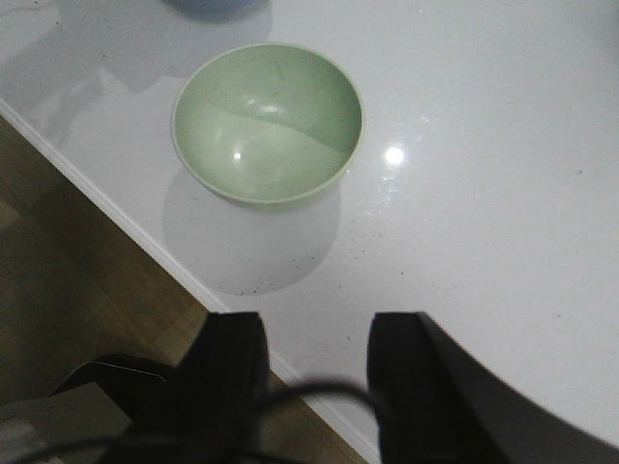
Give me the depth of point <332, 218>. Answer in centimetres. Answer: 37
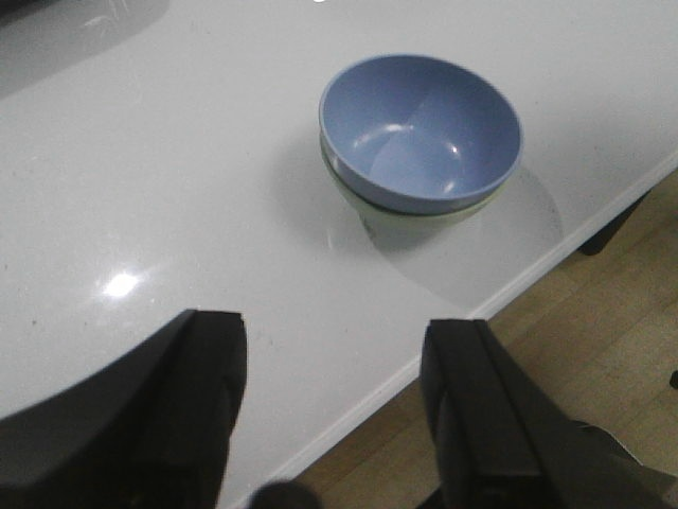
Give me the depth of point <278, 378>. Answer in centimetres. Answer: 33
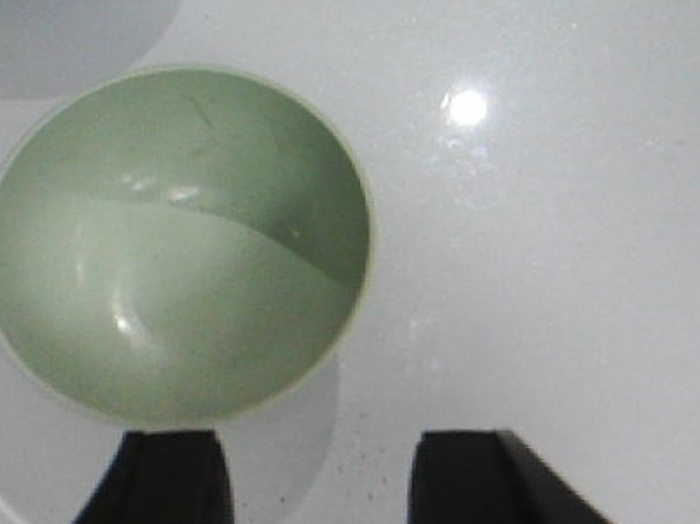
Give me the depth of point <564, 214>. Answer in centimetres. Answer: 35
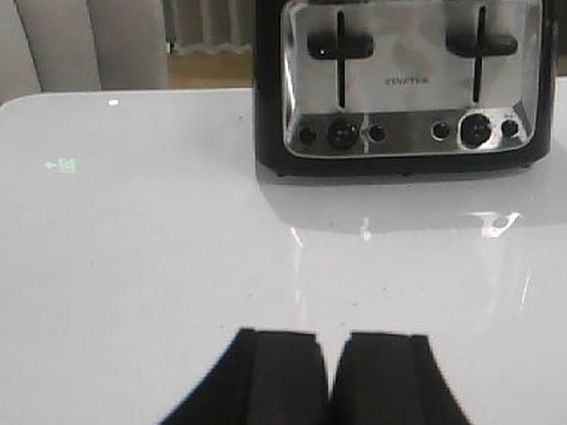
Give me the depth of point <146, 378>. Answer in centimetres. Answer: 41
